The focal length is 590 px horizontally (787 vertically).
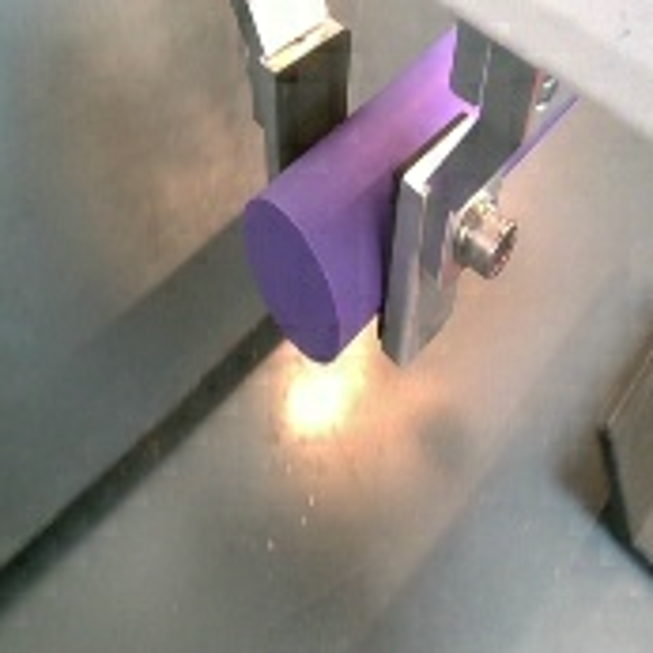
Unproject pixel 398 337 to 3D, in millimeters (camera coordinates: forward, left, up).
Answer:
(134, -16, -2)

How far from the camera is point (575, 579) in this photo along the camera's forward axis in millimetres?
209

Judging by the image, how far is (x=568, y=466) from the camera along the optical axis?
0.765ft

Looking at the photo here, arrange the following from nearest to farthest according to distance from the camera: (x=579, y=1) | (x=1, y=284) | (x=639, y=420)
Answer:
(x=579, y=1) < (x=1, y=284) < (x=639, y=420)

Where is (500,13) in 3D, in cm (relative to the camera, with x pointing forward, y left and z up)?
(7.4, -2.1, 2.8)

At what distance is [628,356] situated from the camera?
264mm

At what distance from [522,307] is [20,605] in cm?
22.3

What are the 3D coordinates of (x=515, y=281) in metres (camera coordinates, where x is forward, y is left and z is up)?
(0.281, -0.089, 0.016)

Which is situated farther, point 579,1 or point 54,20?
point 54,20

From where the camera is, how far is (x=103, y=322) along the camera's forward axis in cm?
20.9

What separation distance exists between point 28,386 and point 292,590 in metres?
0.103

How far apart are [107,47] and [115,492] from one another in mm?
120

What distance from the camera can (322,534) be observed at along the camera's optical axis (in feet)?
0.691

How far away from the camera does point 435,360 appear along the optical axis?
0.255 metres

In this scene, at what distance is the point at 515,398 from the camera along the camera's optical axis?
0.813 feet

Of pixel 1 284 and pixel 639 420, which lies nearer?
pixel 1 284

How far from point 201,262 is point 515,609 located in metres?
0.150

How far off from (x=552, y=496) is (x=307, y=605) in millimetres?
101

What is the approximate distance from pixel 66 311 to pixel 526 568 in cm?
17.6

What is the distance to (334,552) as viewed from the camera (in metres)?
0.207

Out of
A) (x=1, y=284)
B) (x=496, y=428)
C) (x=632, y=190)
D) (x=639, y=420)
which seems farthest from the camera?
(x=632, y=190)

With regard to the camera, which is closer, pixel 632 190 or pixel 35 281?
pixel 35 281

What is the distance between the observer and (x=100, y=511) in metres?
0.208
